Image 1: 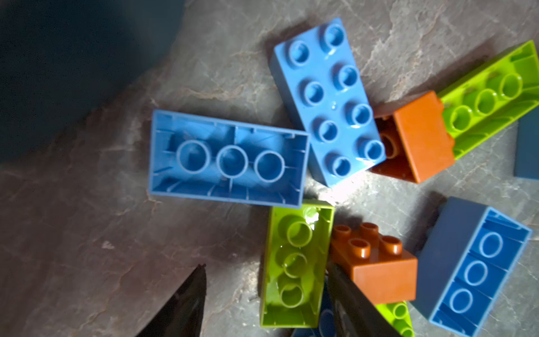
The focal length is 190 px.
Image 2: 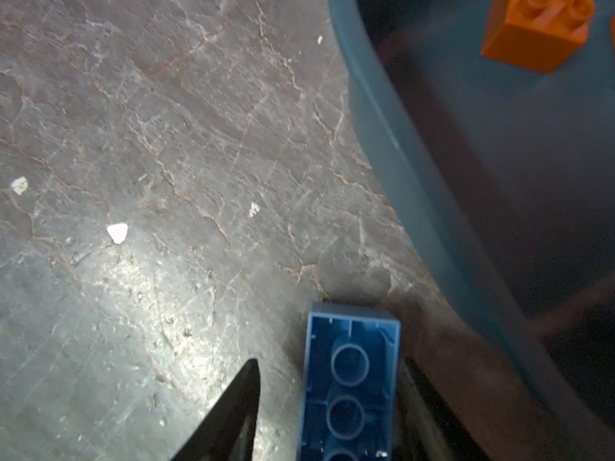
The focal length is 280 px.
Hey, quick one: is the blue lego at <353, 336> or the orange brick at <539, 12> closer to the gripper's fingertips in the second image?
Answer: the blue lego
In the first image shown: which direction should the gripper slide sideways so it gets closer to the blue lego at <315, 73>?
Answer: right
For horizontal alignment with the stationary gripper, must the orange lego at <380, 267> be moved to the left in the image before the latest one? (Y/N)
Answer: Y
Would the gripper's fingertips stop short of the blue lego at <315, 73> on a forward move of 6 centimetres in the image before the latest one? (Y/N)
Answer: N
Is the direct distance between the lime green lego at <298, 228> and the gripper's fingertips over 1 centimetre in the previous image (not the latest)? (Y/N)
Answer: Y
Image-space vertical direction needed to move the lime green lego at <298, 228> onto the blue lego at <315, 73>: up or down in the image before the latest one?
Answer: up
